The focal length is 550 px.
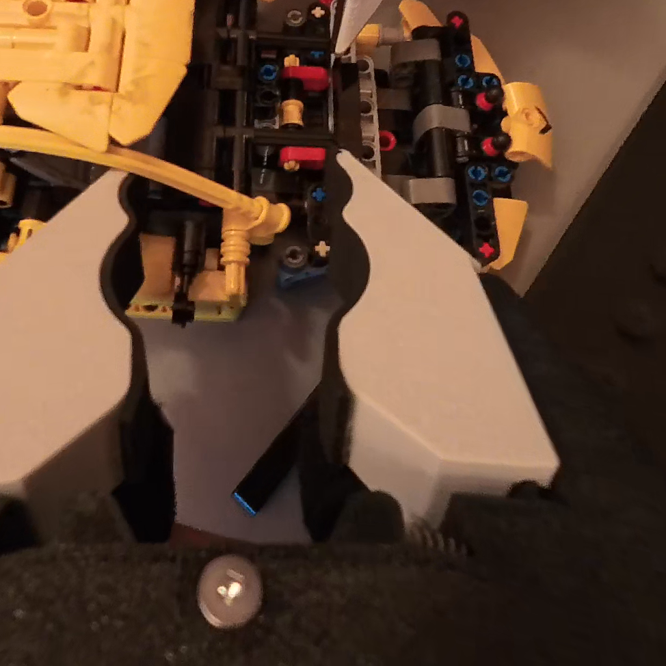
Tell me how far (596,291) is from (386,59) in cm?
10.2

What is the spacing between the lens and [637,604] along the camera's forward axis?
0.065 m

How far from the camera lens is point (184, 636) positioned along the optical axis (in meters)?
0.052

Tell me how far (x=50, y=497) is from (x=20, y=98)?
0.083 m

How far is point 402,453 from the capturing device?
0.242ft

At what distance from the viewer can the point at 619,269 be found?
7.05 inches

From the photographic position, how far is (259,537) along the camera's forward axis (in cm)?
16.7

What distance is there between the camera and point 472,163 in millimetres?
167

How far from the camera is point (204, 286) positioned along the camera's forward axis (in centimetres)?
14.0

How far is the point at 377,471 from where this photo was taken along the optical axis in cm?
7.8

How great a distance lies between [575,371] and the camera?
0.085 metres

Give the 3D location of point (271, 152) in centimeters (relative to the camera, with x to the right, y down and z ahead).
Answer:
(-1.8, -5.1, 14.7)

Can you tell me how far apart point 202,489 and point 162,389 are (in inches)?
1.17

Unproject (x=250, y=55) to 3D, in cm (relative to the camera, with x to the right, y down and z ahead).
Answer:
(-2.3, -7.9, 14.2)

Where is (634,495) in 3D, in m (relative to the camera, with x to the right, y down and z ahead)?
(0.032, 0.016, 0.073)
